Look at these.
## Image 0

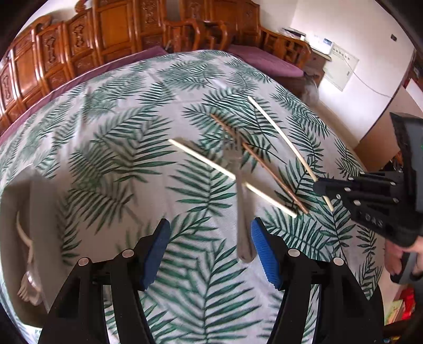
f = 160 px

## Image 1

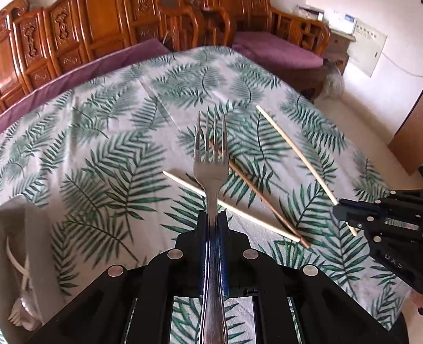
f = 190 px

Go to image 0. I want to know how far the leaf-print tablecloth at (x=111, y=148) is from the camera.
20 cm
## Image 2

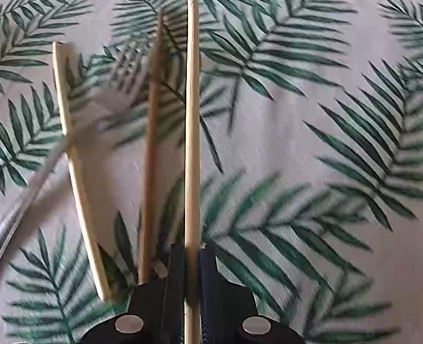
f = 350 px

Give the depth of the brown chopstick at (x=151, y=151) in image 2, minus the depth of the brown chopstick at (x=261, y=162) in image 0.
-3 cm
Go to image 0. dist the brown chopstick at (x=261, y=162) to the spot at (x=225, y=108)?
12 cm
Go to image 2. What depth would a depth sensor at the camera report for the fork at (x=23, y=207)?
17 cm
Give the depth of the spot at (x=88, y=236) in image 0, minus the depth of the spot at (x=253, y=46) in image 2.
-7 cm
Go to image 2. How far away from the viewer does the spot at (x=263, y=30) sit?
22 cm
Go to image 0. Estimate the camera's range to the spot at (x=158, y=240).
9 cm
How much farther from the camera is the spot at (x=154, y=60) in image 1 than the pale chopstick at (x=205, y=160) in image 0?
27 cm
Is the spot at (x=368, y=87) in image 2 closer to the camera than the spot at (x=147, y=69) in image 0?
Yes
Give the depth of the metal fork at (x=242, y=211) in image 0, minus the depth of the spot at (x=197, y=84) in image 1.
-21 cm
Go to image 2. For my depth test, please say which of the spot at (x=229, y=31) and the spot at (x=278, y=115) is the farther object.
The spot at (x=229, y=31)
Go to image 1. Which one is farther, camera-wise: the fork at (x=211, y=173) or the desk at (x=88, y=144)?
The desk
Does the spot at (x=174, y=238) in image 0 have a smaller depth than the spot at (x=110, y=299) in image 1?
No
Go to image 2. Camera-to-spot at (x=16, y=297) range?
15 cm
